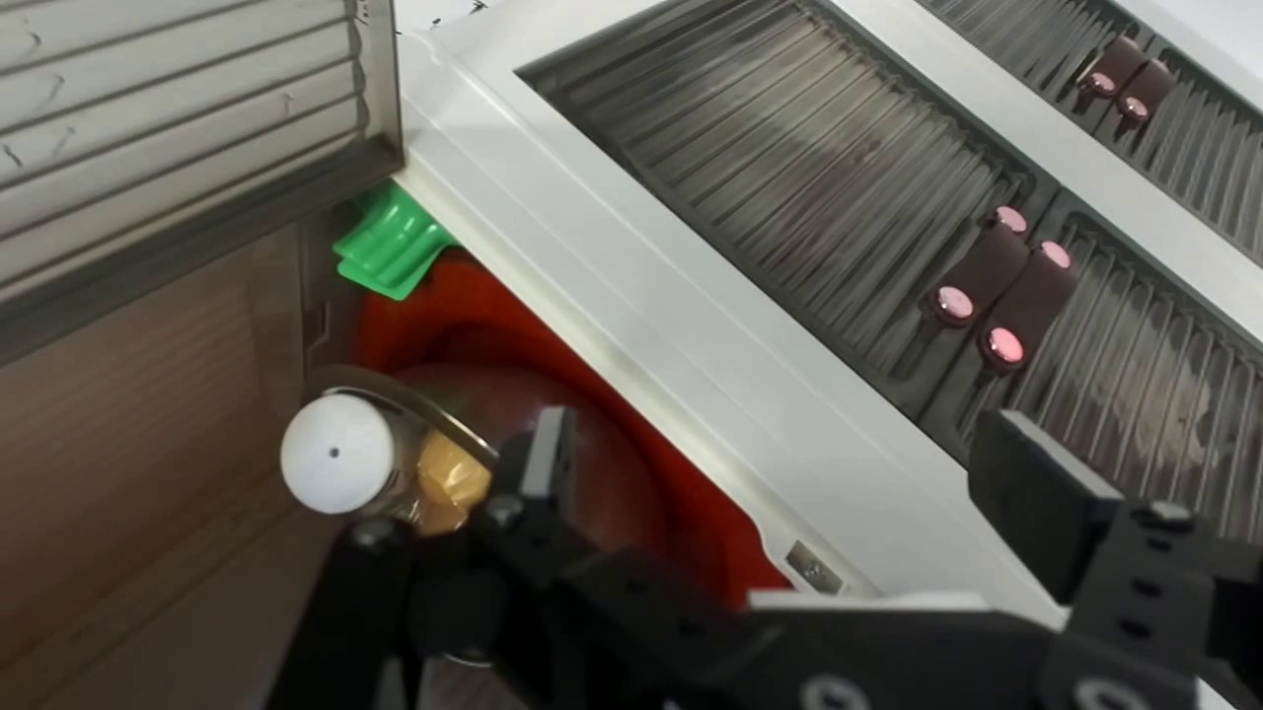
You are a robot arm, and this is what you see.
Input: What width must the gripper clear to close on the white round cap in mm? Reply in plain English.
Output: 45 mm wide.
